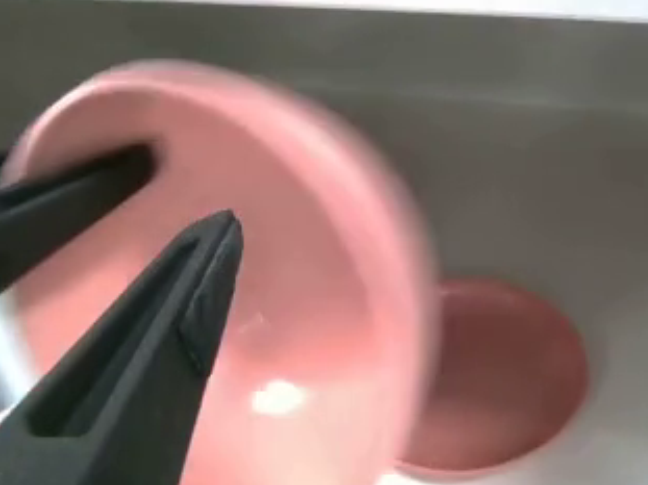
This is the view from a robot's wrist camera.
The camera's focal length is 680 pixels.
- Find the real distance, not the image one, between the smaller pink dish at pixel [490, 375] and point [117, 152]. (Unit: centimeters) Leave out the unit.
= 28.5
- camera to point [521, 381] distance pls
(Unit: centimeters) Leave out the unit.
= 42.9
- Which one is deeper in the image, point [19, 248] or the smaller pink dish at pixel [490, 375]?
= smaller pink dish at pixel [490, 375]
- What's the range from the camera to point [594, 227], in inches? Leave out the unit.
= 21.1
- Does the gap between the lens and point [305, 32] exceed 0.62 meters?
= Yes.
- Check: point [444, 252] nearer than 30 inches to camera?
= Yes.
